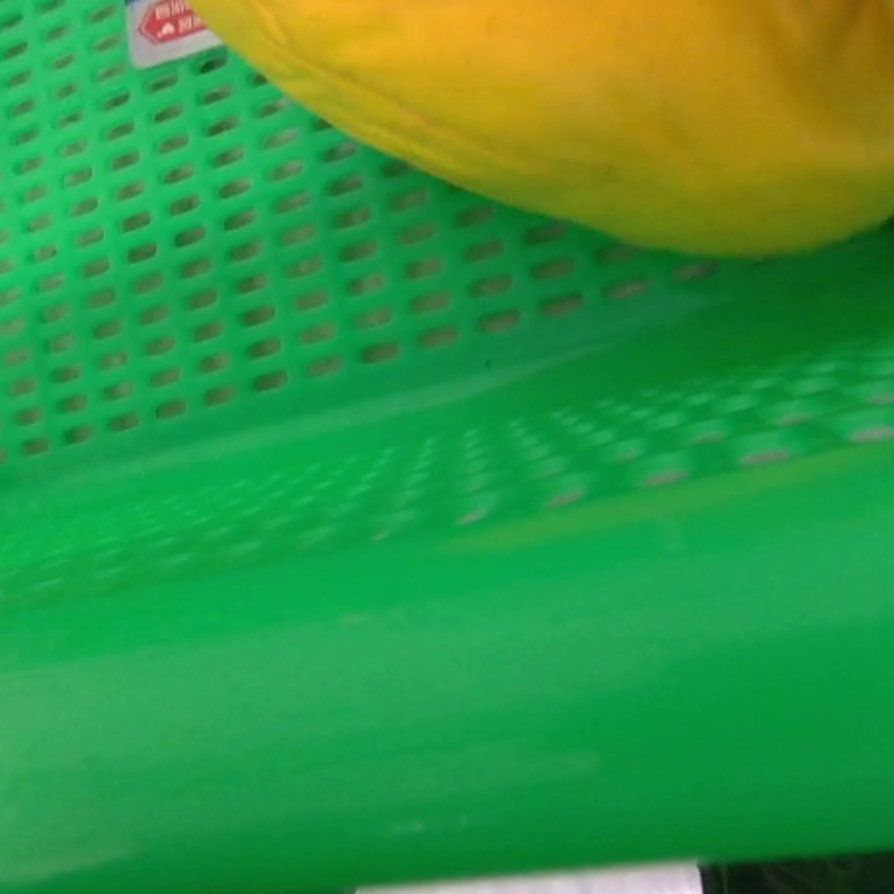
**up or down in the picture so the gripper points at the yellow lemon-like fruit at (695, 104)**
Up.

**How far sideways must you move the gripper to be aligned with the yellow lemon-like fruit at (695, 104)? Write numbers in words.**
Right: two centimetres.

